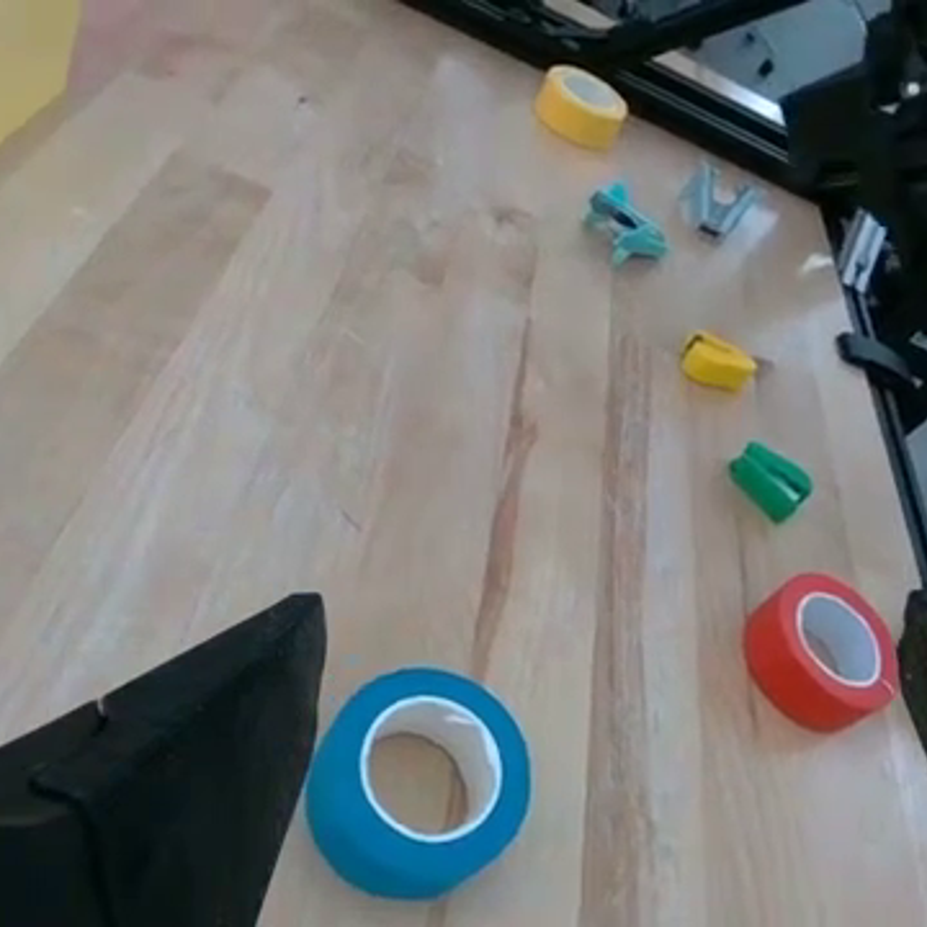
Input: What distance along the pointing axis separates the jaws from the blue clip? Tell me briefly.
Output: Roughly 41.8 centimeters.
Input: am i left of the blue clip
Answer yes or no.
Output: yes
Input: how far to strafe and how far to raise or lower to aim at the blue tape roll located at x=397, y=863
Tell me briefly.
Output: I'd say 4.4 centimeters to the left and 11.6 centimeters down.
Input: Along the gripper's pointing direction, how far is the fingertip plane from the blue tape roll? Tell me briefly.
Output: Close to 7.4 centimeters.
